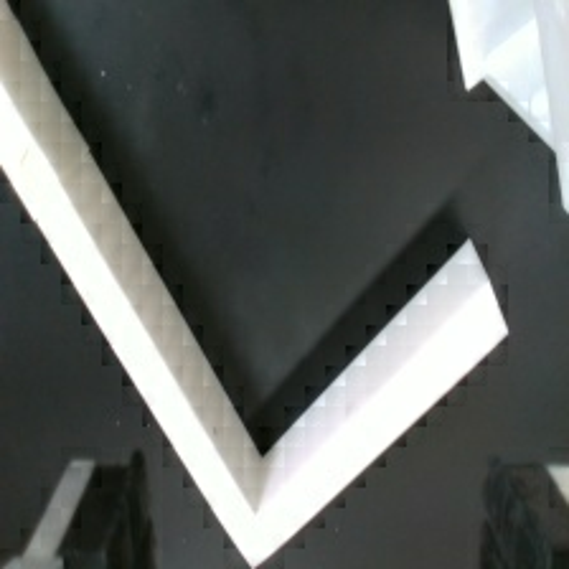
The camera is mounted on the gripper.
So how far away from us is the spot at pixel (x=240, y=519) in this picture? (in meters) About 0.247 m
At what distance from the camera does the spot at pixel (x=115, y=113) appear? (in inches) About 8.7 in
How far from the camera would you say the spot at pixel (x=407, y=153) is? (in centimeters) About 21.5 cm
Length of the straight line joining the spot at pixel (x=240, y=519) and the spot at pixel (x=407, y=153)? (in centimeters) About 15.6 cm
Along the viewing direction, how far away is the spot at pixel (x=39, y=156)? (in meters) About 0.200 m
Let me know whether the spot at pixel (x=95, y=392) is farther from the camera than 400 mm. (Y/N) N
